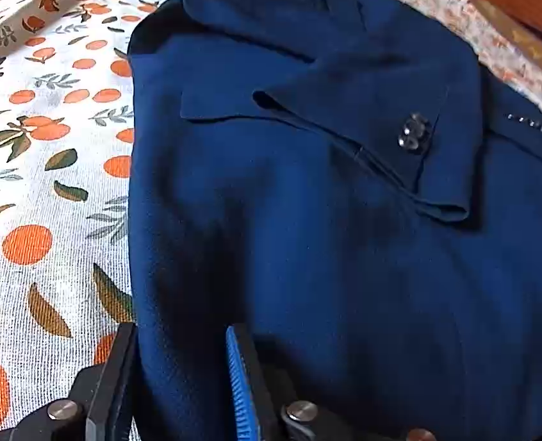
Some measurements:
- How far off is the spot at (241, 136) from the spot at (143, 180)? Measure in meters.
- Roughly 0.061 m.
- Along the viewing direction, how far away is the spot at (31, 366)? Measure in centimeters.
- About 10.5 cm from the camera.
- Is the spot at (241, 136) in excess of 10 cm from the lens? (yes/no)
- yes
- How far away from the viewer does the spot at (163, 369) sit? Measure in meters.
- Somewhere near 0.097 m.
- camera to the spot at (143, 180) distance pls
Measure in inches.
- Roughly 6.2 in from the viewpoint.
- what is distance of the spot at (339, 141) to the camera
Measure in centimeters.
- 20.3 cm or so.
